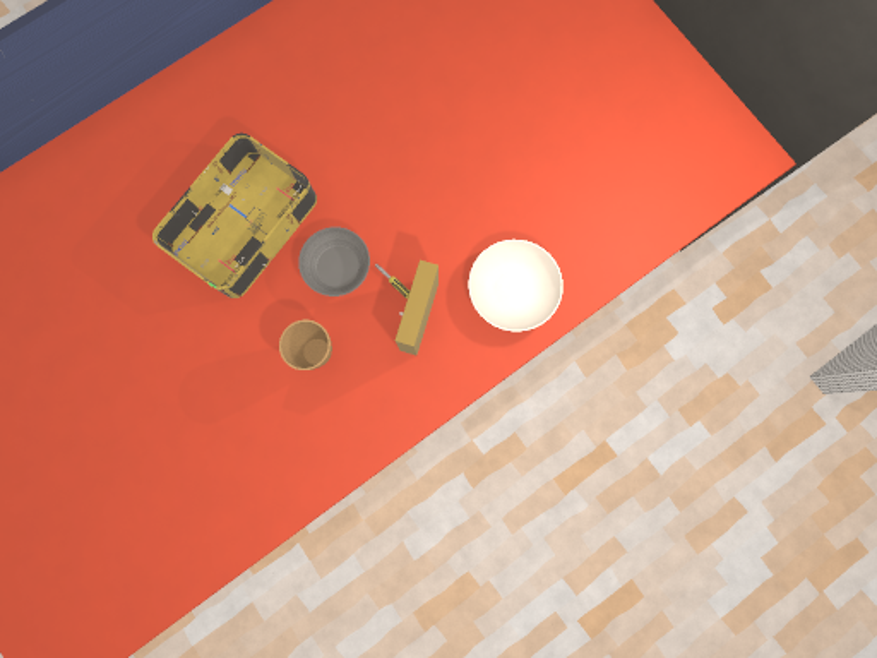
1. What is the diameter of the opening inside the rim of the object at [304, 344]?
9cm
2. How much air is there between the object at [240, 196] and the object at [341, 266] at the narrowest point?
5cm
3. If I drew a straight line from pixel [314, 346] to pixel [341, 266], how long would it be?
17cm
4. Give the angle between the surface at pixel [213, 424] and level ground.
0°
